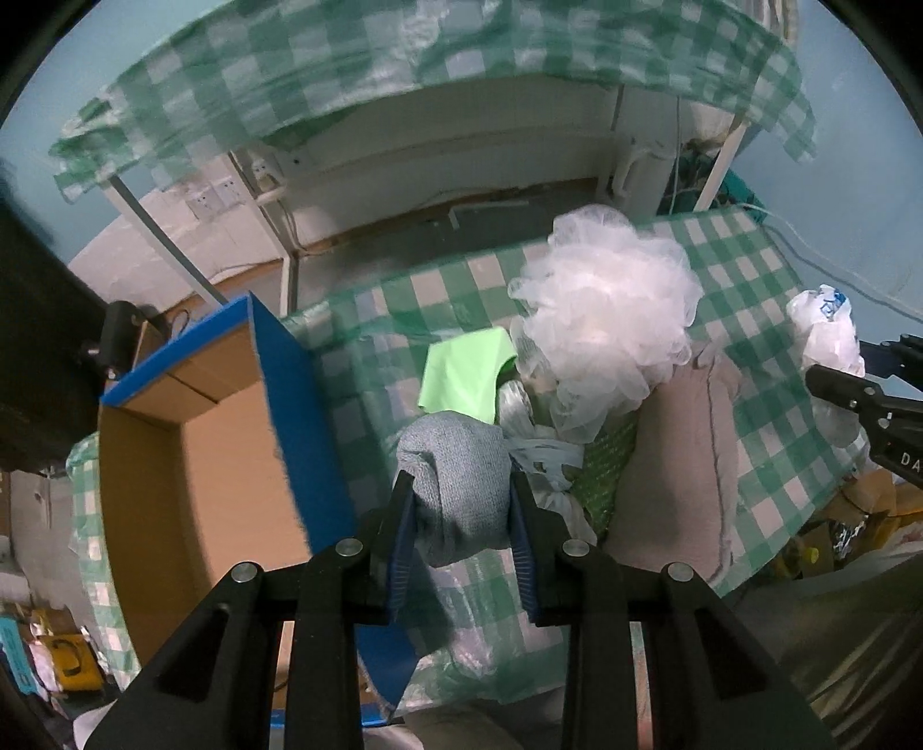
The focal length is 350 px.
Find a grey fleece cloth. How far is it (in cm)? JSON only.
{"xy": [456, 459], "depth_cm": 11.1}
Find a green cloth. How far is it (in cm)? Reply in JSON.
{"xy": [462, 368], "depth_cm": 29.2}
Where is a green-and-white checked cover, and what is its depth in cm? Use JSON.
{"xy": [370, 337], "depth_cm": 31.6}
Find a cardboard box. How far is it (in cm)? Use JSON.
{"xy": [219, 467], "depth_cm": 29.7}
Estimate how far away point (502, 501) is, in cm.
10.8
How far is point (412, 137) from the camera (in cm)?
63.8
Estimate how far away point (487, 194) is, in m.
0.861
